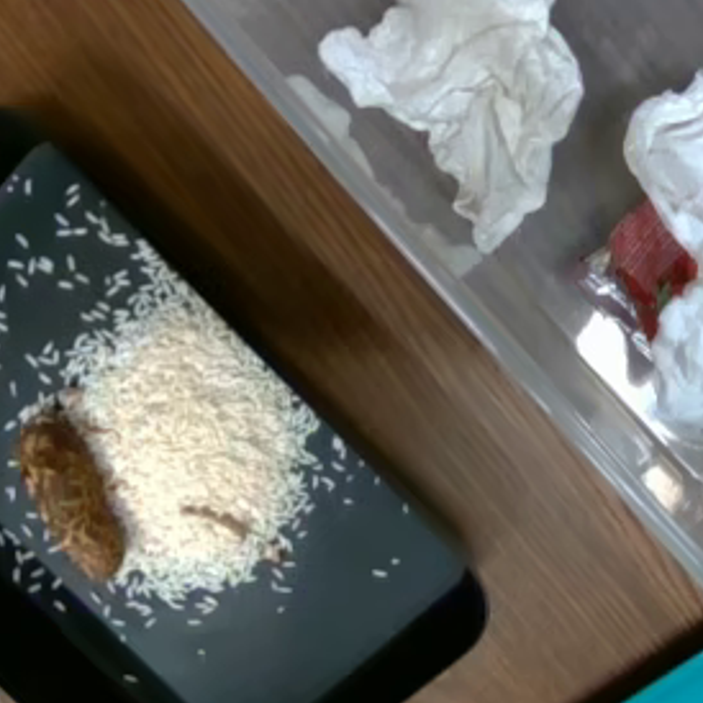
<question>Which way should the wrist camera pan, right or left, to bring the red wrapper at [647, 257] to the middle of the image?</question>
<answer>right</answer>
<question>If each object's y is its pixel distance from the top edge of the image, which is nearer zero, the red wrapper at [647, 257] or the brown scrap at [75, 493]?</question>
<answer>the red wrapper</answer>
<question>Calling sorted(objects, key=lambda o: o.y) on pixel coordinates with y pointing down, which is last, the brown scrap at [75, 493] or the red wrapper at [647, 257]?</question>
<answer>the brown scrap</answer>
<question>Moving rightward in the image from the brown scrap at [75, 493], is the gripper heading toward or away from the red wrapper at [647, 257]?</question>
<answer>toward</answer>
